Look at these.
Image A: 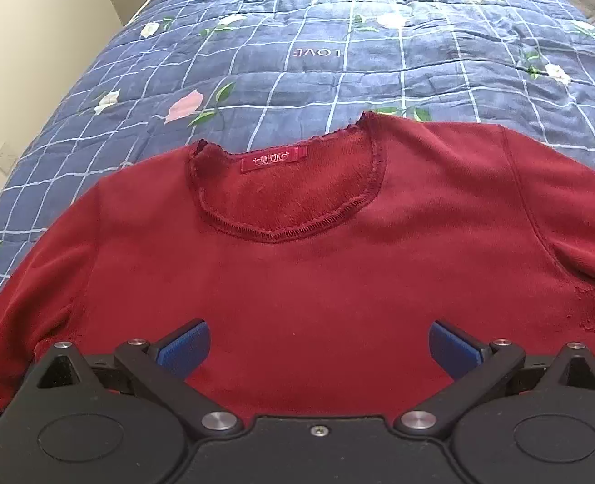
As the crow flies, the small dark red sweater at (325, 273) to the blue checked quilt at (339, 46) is thirty centimetres.
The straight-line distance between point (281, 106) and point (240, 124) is four centimetres.
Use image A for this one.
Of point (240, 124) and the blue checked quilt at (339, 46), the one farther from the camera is the blue checked quilt at (339, 46).
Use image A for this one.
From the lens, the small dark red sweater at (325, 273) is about twenty-one centimetres away.
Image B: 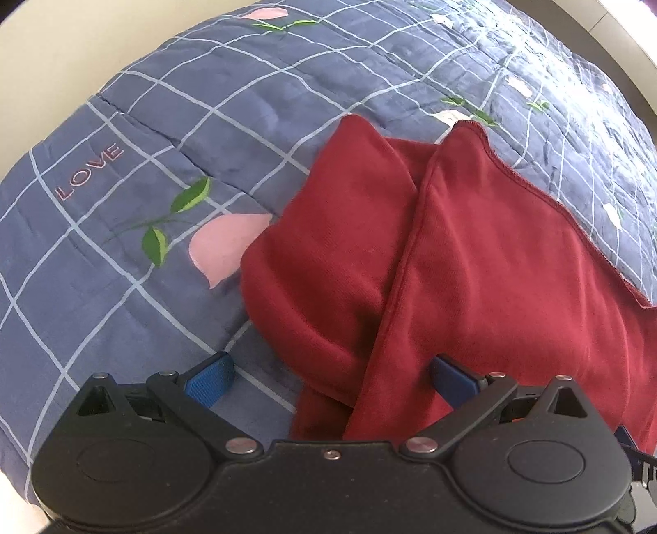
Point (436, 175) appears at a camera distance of eighteen centimetres.
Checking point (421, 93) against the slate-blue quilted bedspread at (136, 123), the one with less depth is the slate-blue quilted bedspread at (136, 123).
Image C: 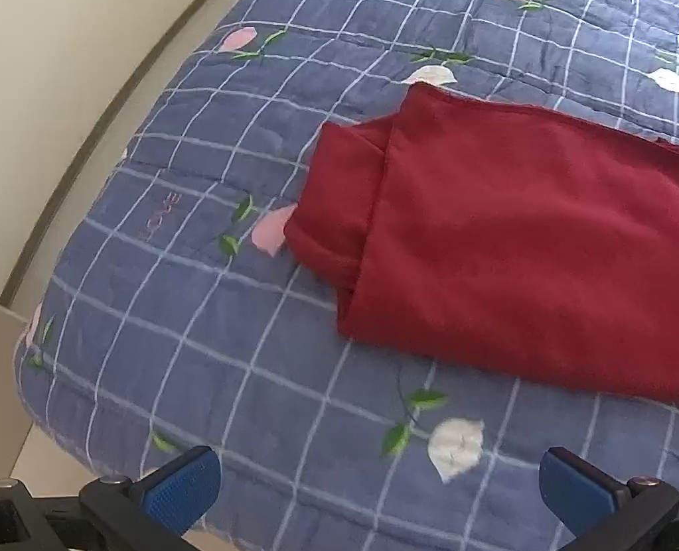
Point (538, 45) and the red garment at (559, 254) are twenty-eight centimetres apart.
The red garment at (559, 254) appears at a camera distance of thirty-eight centimetres.
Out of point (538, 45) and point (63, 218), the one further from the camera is point (63, 218).
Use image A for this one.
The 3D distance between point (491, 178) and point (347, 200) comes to eleven centimetres.
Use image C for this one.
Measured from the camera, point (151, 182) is forty-nine centimetres away.
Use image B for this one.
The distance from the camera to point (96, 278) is fourteen centimetres.
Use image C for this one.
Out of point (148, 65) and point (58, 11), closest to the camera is point (58, 11).
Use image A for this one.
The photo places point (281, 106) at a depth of thirty-two centimetres.
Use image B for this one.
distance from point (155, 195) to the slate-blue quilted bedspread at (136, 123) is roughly seven centimetres
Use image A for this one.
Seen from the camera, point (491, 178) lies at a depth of twenty-one centimetres.
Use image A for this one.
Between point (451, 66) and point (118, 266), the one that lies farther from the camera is point (451, 66).
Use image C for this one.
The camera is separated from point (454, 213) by forty centimetres.
